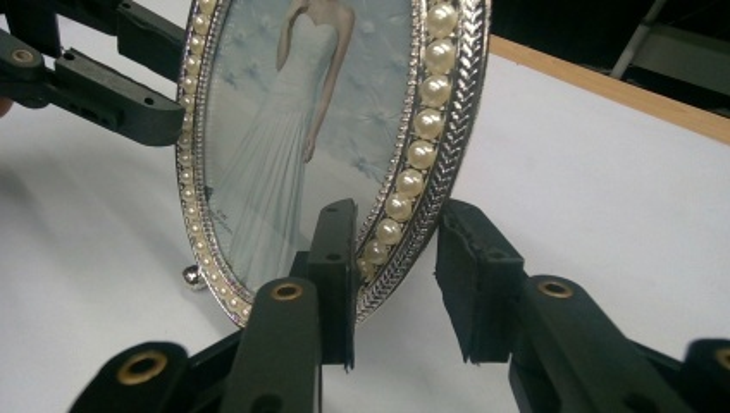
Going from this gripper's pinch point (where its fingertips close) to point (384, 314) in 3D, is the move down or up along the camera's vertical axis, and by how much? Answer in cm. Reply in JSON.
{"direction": "down", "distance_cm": 4.2}

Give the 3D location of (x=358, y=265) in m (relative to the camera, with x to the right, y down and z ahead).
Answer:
(-0.001, 0.014, 0.092)

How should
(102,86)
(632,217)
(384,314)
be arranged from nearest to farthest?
(102,86) → (384,314) → (632,217)

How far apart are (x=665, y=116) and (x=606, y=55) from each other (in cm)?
137.9

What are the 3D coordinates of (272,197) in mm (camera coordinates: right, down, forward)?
(-33, -4, 137)

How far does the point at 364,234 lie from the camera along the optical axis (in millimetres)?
92

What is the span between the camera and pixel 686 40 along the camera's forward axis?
4.109ft

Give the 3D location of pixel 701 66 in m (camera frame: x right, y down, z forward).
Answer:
(1.128, -0.473, 1.240)

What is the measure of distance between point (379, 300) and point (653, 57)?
1.702 meters

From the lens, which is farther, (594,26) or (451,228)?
(594,26)

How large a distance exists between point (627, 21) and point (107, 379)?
5.817ft

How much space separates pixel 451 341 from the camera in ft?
0.554

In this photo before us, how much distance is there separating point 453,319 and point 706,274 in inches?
8.21

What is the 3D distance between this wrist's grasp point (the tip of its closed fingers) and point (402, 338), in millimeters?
76

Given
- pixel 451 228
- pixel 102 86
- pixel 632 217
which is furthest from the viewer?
pixel 632 217

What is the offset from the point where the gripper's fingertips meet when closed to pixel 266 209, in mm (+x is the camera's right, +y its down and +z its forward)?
(-46, -8, 28)

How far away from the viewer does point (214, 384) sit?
61mm

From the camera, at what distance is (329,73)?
116mm

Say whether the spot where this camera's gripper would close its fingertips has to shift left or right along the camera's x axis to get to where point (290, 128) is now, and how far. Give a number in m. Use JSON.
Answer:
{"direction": "left", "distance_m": 0.034}

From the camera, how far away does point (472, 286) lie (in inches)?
3.02

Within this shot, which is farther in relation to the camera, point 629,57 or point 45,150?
point 629,57

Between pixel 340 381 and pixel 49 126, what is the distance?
25.8cm

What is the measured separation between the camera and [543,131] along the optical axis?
0.945ft

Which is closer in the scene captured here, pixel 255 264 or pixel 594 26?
pixel 255 264

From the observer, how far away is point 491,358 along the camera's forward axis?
80mm

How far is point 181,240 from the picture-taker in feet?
0.643

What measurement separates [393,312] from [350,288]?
110 millimetres
